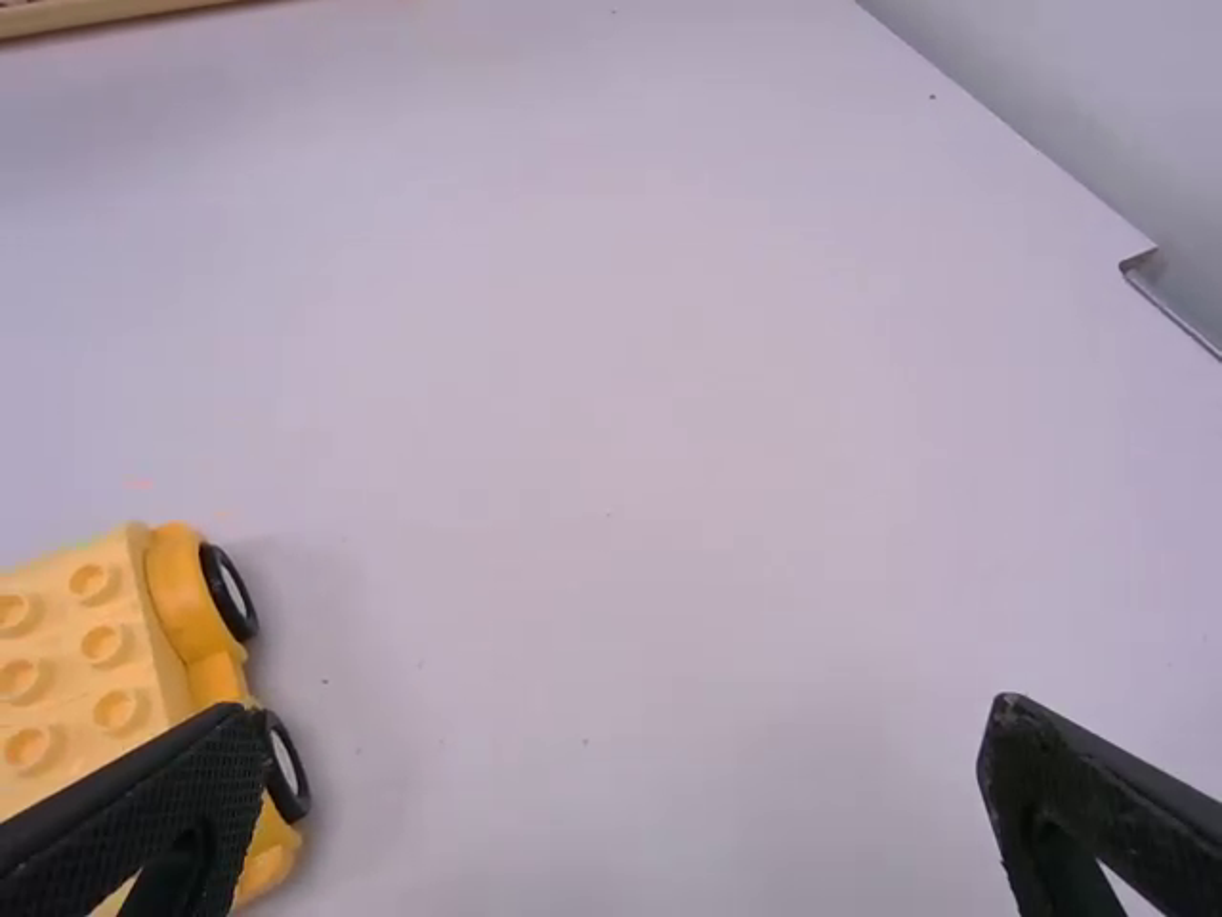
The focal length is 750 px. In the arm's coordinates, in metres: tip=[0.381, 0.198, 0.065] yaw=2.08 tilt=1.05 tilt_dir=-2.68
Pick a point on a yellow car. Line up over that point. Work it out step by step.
Yellow car: pixel (125, 629)
Where the gripper would land: (589, 848)
Gap right in the picture ≈ -0.100 m
Gap up in the picture ≈ 0.035 m
Picture right, in the arm's axes = (cos(yaw), sin(yaw)) = (cos(2.08), sin(2.08)) = (-0.487, 0.873)
Picture up, in the arm's axes = (-sin(yaw), cos(yaw)) = (-0.873, -0.487)
Move = gap right · picture right + gap up · picture up = -0.100 · (-0.487, 0.873) + 0.035 · (-0.873, -0.487) = (0.018, -0.104) m
Target = tip + move = (0.381, 0.198) + (0.018, -0.104) = (0.399, 0.094) m
Distance to move = √(0.018² + (-0.104)²) = 0.106 m
Lined up before moving (within 0.02 m)? 0.106 ≥ 0.02, so no
